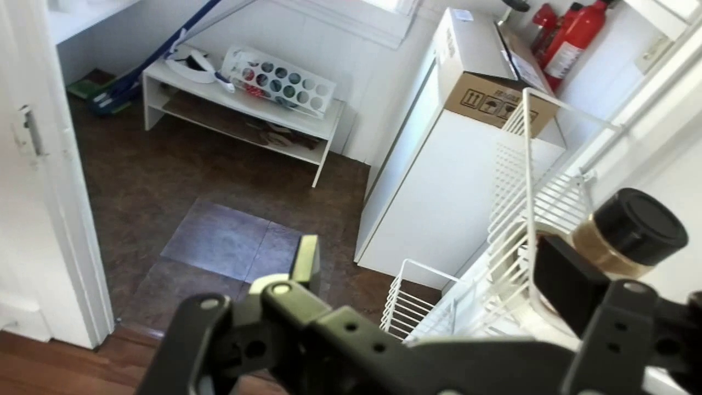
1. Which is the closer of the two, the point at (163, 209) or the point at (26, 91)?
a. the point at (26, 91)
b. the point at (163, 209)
a.
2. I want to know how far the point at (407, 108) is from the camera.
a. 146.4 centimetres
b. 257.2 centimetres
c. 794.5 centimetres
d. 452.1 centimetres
a.
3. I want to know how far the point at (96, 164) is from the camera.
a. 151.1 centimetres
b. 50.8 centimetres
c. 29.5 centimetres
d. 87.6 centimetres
a.
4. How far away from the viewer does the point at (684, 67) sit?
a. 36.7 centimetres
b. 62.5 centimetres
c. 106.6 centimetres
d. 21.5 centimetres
a.
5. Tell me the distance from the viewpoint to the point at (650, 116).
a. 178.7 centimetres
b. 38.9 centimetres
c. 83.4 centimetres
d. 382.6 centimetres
b.
